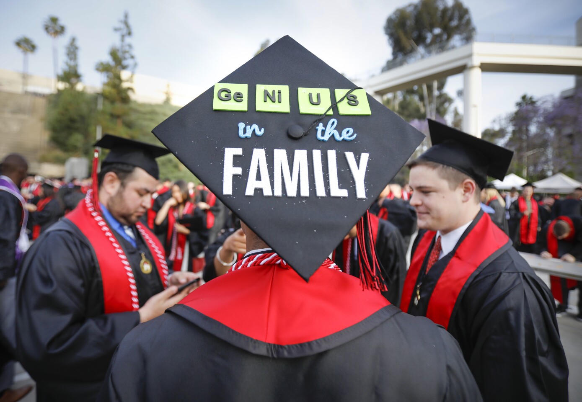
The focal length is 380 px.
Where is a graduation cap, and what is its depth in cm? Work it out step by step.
Pixel: (292, 150)
Edge pixels: (182, 108), (383, 187)
Apparent span = √((383 - 182)² + (187 - 108)²) = 216 px
Real span ≈ 26.8 cm
Depth = focal length · real span / apparent span = 380 · 26.8 / 216 = 47.1 cm
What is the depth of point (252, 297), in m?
0.435
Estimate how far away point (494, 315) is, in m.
0.667
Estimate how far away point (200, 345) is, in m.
0.426
